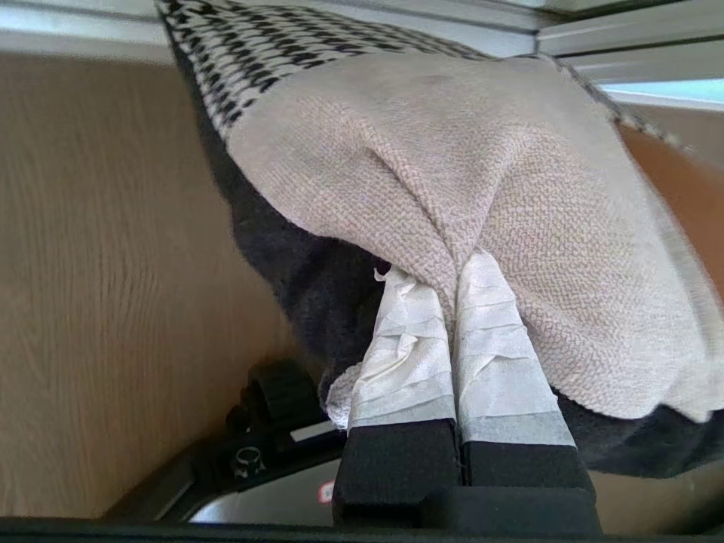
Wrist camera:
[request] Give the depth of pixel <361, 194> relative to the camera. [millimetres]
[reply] 115 millimetres
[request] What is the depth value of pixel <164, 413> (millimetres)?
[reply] 618 millimetres
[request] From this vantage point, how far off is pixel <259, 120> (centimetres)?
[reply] 14.5 centimetres
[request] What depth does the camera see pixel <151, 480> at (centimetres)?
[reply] 62.4 centimetres
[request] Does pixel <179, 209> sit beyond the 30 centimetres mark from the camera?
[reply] yep
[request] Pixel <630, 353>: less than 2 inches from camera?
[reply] nope
